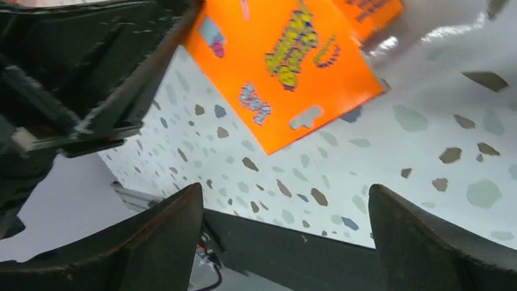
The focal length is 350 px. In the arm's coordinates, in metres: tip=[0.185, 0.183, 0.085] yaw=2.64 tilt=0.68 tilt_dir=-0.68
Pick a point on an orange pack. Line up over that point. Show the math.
Orange pack: pixel (295, 1)
Where the gripper would land: (375, 106)
Offset right in the picture: about -0.024 m
Offset up in the picture: about 0.064 m
Picture right, in the arm's axes = (cos(yaw), sin(yaw)) = (cos(2.64), sin(2.64)) = (-0.877, 0.481)
Picture up, in the arm's axes = (-sin(yaw), cos(yaw)) = (-0.481, -0.877)
Move = offset right * picture right + offset up * picture up = -0.024 * (-0.877, 0.481) + 0.064 * (-0.481, -0.877) = (-0.010, -0.068) m
New position = tip + move = (0.185, 0.183) + (-0.010, -0.068) = (0.175, 0.115) m
Distance to move = sqrt((-0.010)^2 + (-0.068)^2) = 0.069 m
Lined up already (within 0.02 m)? 0.069 >= 0.02, so no
